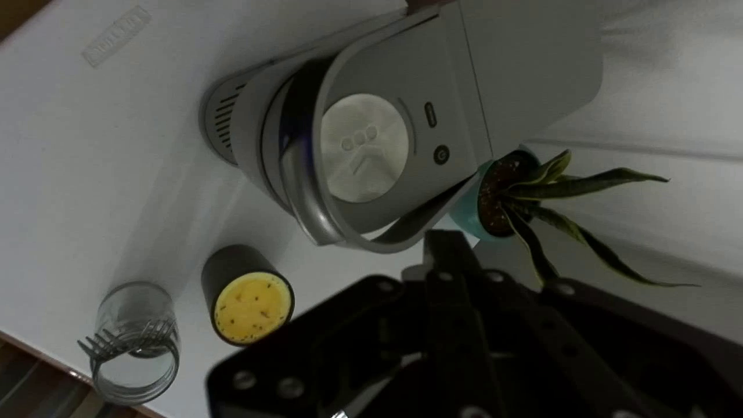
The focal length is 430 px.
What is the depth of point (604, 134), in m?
0.784
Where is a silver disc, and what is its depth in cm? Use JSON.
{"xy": [364, 141], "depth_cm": 24.9}
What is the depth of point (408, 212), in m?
0.286
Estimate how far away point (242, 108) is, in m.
0.291
